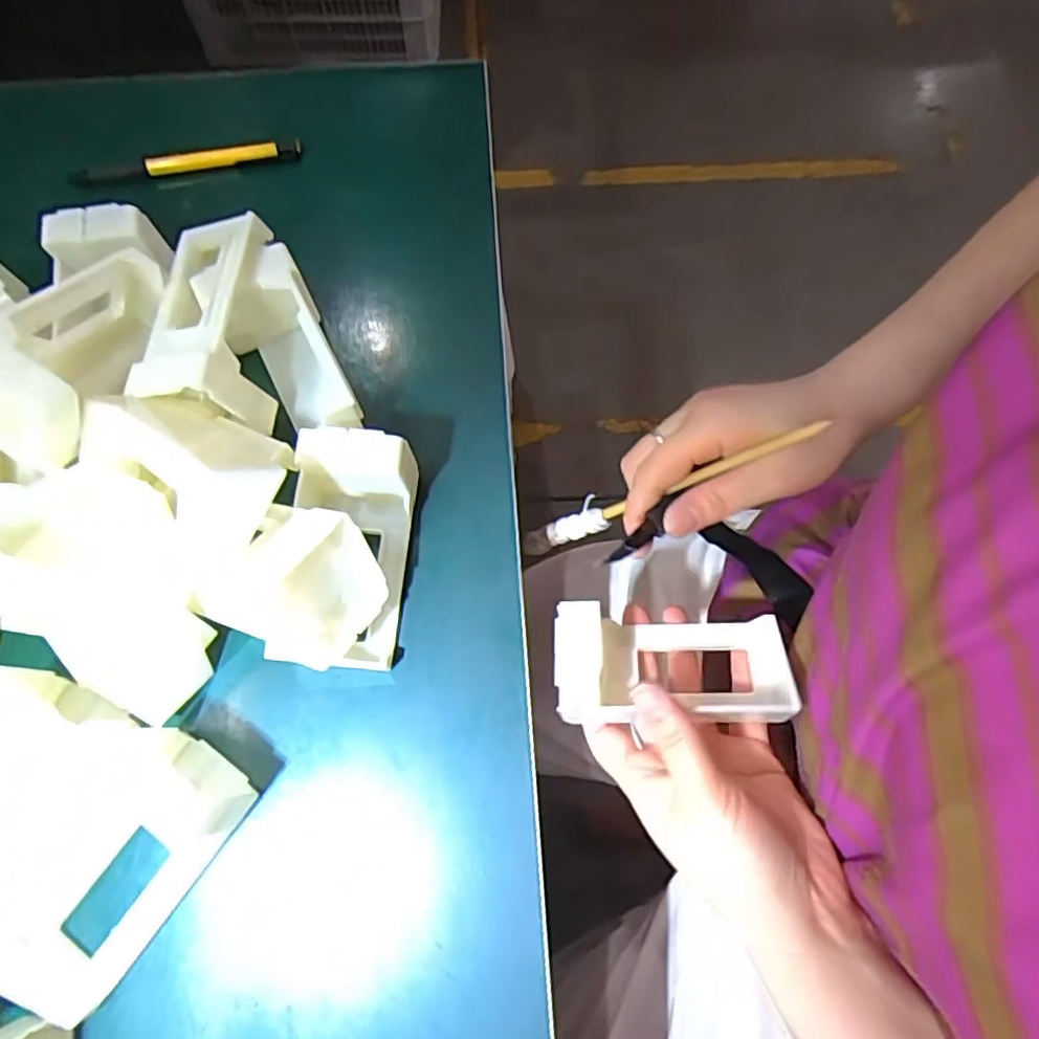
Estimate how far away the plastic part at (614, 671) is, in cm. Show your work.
Edges: (553, 665), (791, 665)
Physical size parallel to the image plane ≈ 11.7 cm
Size in pixels = 791 − 553 = 238 px
Focal length ≈ 660 px
Depth = focal length × physical size / size in pixels = 660 × 11.7 / 238 = 32.4 cm
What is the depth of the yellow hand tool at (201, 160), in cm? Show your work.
Edges: (70, 179), (303, 148)
Physical size parallel to the image plane ≈ 14.8 cm
Size in pixels = √((303 − 70)² + (179 − 148)²) = 235 px
Depth = focal length × physical size / size in pixels = 660 × 14.8 / 235 = 41.6 cm
